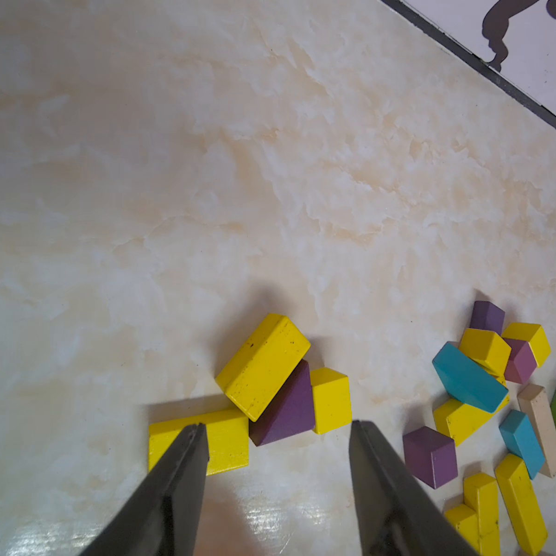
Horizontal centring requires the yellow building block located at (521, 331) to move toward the left.
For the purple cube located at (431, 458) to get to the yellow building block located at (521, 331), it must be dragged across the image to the right.
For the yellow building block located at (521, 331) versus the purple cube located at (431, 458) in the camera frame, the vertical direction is up.
